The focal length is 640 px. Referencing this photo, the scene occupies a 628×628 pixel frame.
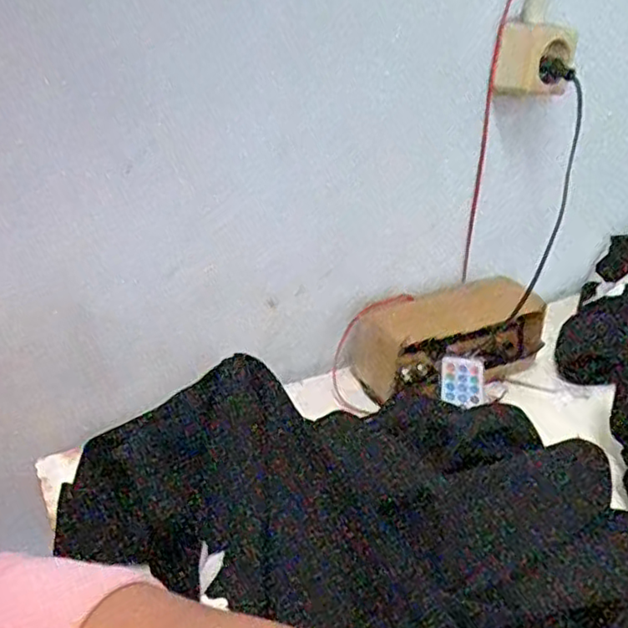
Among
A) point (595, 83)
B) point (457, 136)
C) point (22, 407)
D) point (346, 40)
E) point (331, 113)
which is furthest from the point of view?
point (595, 83)

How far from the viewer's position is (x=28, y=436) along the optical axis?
21.36 inches

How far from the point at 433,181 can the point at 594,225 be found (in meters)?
0.268

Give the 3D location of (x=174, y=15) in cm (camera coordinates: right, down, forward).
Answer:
(-5.2, -11.0, 23.5)

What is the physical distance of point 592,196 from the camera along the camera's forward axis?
75.0 cm

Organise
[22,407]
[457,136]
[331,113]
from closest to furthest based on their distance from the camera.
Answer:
[331,113] < [22,407] < [457,136]

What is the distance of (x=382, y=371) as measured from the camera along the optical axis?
0.623 m

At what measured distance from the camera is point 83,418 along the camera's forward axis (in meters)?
0.561

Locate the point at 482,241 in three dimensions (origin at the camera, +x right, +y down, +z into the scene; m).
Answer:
(0.180, -0.077, 0.685)

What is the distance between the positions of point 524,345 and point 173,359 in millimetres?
339

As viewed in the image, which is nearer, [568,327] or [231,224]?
[231,224]

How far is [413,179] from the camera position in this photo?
0.597 meters

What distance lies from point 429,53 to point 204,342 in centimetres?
31.3

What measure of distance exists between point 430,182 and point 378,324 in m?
0.145

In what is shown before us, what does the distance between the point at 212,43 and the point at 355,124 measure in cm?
22.8

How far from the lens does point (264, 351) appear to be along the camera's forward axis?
623mm

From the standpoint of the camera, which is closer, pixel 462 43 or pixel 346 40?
pixel 346 40

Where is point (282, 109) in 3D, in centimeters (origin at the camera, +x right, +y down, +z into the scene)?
(-2.1, -13.4, 42.0)

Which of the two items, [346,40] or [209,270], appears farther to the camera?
[209,270]

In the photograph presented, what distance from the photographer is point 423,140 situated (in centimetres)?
57.5

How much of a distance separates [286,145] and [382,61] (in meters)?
0.102

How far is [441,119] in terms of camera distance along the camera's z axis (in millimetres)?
574

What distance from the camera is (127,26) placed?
0.200 metres
